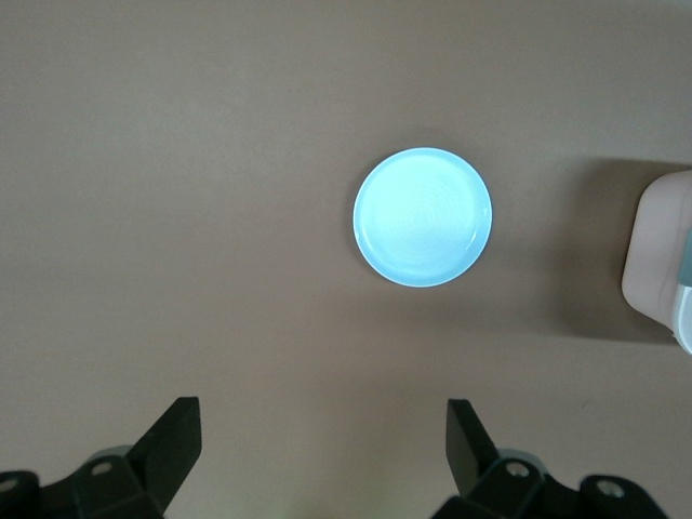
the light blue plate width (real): 185 mm
